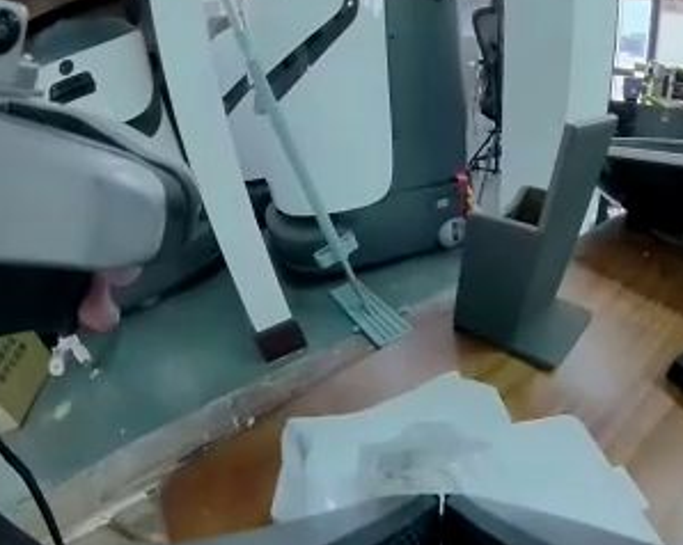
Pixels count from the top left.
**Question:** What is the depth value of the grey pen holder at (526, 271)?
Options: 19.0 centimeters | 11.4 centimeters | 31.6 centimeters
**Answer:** 19.0 centimeters

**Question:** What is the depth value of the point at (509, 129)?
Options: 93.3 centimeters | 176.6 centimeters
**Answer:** 93.3 centimeters

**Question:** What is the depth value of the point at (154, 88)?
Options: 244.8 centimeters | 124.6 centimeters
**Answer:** 124.6 centimeters

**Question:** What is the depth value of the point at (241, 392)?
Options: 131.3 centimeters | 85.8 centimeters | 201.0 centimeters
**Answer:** 85.8 centimeters

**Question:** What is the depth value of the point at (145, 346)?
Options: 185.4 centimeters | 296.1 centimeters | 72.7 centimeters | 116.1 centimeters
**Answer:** 116.1 centimeters

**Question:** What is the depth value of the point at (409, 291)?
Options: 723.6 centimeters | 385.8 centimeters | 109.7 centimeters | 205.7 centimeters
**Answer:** 109.7 centimeters

